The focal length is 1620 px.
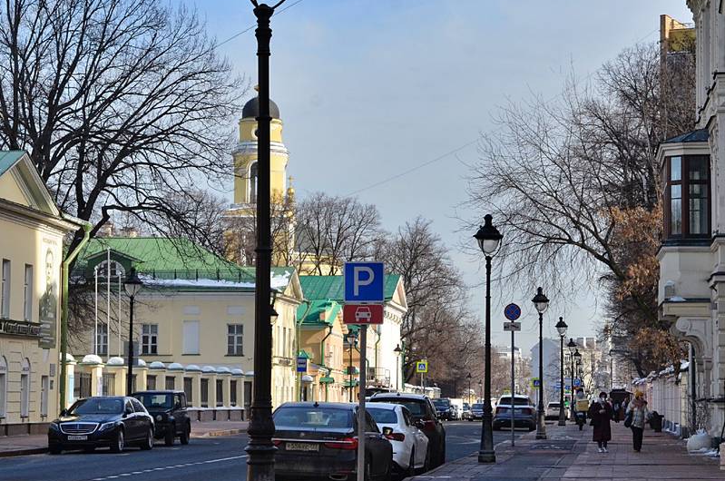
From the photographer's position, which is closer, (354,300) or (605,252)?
(354,300)

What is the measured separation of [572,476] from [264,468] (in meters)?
19.3

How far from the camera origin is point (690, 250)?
41857 mm

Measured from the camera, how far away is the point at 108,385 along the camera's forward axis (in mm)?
64238

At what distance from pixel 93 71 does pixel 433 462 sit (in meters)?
24.9

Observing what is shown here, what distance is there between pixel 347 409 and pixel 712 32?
696 inches

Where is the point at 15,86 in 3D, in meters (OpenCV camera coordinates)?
(-11.30, -5.02, 52.95)

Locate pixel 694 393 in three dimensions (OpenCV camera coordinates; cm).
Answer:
(970, 446, 4750)

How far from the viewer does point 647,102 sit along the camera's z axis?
180ft

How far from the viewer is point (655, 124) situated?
54.4 metres

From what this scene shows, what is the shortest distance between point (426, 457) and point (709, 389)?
13.6 metres

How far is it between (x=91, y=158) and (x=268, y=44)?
1680 inches

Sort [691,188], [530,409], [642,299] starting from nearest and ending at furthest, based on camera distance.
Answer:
[691,188] → [642,299] → [530,409]

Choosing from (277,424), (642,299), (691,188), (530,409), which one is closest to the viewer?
(277,424)

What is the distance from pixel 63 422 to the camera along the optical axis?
128ft

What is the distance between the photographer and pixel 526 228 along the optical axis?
52840 millimetres

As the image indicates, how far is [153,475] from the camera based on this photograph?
28.7 metres

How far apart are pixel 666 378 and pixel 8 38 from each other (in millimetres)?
31948

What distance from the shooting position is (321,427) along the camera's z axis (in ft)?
78.8

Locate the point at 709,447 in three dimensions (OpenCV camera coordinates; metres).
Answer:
(8.72, 5.21, 40.93)

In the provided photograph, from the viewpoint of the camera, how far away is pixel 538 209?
53.0 m

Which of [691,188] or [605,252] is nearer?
[691,188]

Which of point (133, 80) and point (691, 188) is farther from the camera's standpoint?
point (133, 80)
